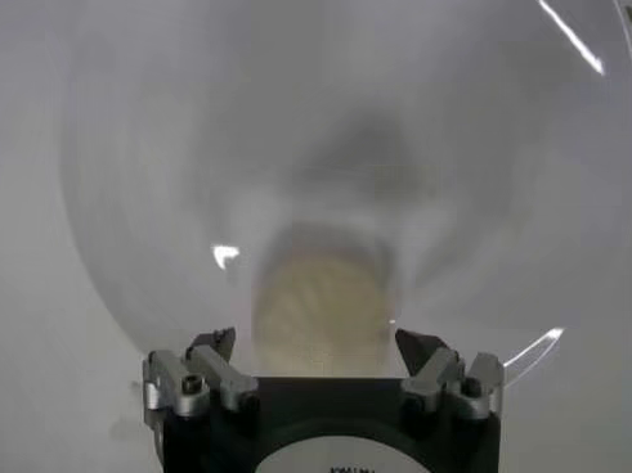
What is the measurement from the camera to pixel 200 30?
0.232 meters

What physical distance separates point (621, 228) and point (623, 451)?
153 millimetres

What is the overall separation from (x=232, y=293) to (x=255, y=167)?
8.0 cm

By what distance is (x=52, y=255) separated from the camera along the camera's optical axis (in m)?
0.257

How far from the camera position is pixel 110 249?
24.8 cm

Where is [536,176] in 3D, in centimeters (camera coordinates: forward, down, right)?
(25.6, -3.6, 13.1)

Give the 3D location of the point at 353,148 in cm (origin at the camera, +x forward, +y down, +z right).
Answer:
(25.2, -5.2, 2.2)

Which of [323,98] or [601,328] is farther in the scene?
[601,328]

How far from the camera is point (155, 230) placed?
25.2 cm

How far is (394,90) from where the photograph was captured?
0.247 metres

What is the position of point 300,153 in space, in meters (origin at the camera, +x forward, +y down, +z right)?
(0.251, -0.049, -0.010)

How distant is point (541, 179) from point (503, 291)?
0.071m

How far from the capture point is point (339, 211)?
25.8 centimetres

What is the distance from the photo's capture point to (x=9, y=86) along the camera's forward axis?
9.52 inches

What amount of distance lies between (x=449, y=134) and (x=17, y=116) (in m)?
0.259

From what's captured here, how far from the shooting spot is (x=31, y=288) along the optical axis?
0.851ft

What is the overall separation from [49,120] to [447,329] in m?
0.277

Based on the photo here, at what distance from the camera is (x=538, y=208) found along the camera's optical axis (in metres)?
0.259

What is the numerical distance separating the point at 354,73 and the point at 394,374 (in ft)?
0.614
